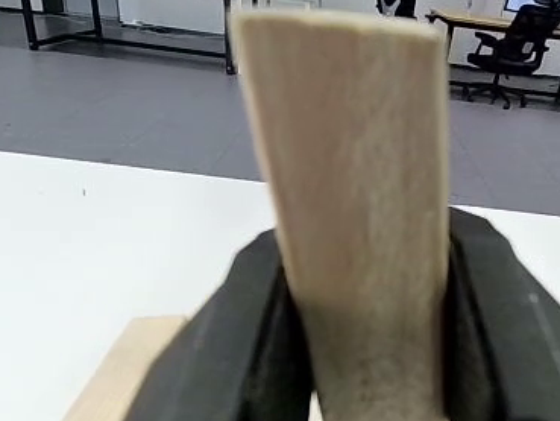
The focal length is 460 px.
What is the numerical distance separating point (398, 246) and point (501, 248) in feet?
0.062

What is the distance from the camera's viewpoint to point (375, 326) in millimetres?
67

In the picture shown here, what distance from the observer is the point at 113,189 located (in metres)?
0.542

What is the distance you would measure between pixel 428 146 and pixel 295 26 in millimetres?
22

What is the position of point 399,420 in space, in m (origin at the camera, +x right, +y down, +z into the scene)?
(0.020, 0.035, 0.074)

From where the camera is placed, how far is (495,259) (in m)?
0.065

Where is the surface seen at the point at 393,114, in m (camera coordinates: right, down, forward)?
(0.014, -0.012, 0.056)

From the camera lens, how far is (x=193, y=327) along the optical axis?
63 mm

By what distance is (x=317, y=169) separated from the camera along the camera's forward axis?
60 mm

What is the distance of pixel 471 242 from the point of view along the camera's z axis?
0.226 ft

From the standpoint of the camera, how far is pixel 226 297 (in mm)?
66

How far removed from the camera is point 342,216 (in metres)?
0.061

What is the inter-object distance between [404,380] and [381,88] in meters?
0.045

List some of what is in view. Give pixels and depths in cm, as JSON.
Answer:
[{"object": "leg", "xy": [358, 274], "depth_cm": 6.4}]
